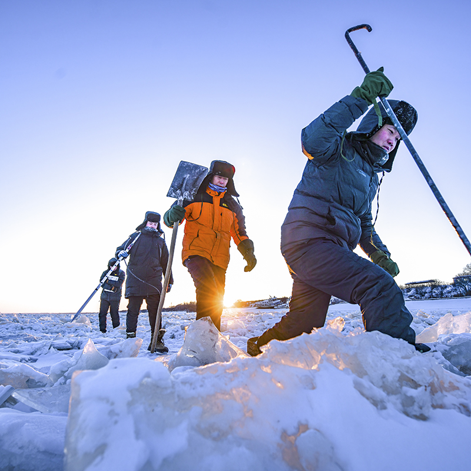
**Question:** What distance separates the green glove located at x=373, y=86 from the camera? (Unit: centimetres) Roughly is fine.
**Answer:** 147 centimetres

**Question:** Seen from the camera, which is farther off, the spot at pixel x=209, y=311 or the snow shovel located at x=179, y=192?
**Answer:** The snow shovel located at x=179, y=192

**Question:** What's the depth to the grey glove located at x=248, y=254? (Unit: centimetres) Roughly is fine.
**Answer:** 265 centimetres

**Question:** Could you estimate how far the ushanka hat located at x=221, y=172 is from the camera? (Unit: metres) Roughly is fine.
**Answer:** 2.57 metres

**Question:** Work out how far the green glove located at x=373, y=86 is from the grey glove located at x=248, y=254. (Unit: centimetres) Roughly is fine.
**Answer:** 152 centimetres

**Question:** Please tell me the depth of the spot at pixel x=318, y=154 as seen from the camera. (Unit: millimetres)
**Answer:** 1518 millimetres

